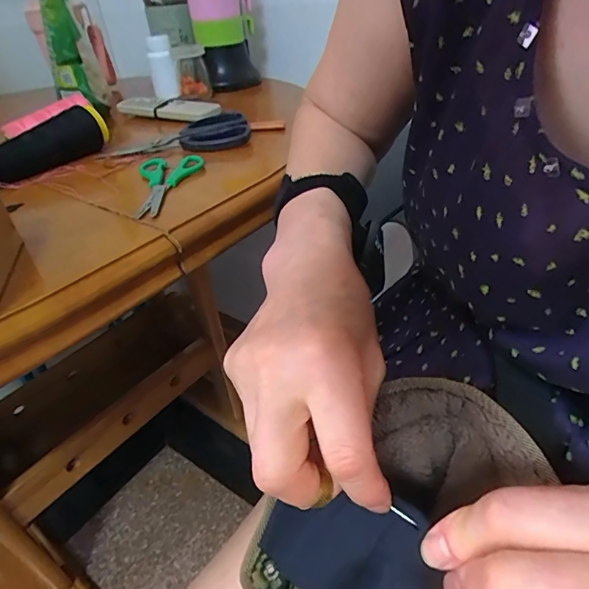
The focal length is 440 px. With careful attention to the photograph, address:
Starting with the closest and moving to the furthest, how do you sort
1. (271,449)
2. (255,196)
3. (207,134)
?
(271,449) → (255,196) → (207,134)

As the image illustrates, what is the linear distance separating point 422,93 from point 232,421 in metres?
0.97

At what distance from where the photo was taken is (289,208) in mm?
311

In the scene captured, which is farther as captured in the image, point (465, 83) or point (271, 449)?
point (465, 83)

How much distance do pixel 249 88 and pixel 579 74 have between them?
25.11 inches

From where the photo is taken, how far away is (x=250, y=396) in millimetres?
204

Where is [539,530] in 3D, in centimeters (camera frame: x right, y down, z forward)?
(8.4, 8.1, 15.0)

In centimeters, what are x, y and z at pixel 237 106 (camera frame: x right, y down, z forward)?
(-9.8, -32.2, 75.6)

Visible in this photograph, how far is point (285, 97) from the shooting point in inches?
32.21

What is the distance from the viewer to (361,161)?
365 mm

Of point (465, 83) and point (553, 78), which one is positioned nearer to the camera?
point (553, 78)

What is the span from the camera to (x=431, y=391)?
0.27m

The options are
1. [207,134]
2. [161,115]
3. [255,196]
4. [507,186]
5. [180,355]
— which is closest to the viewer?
[507,186]

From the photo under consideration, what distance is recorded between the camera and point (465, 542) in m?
0.17

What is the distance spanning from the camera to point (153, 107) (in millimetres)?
600

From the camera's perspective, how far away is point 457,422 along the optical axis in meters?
0.27

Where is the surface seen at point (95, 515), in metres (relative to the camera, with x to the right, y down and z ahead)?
(-0.424, 0.472, 0.940)

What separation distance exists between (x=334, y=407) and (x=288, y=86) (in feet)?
2.48

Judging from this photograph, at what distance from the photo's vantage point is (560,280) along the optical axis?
0.655 feet

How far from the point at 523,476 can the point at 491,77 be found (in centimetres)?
19.3

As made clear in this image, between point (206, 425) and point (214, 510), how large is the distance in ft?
0.83

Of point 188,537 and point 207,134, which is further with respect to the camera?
point 188,537

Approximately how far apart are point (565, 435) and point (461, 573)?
0.430 ft
